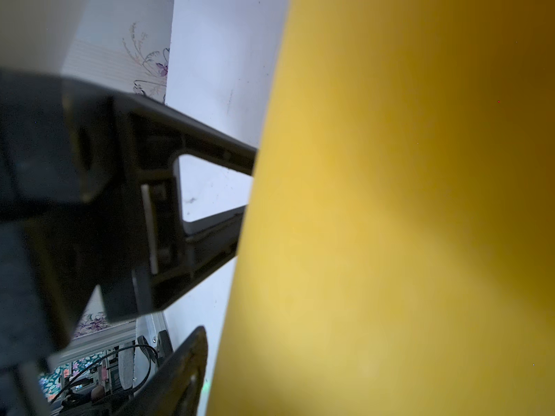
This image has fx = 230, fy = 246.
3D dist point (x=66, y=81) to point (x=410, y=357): 10.9 centimetres
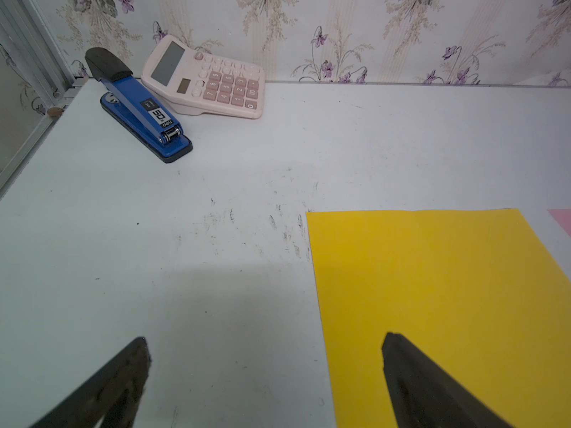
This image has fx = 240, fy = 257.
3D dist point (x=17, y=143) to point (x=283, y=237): 37.7 centimetres
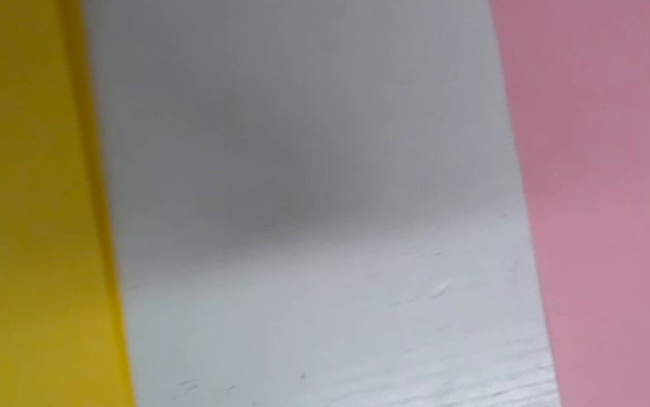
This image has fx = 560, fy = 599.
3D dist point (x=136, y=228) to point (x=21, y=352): 4.6 centimetres
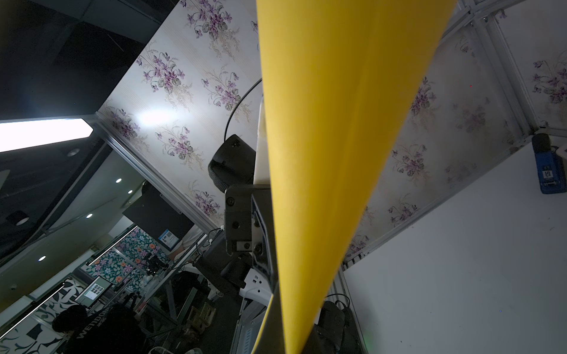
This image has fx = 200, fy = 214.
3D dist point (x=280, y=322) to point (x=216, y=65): 68.3 centimetres
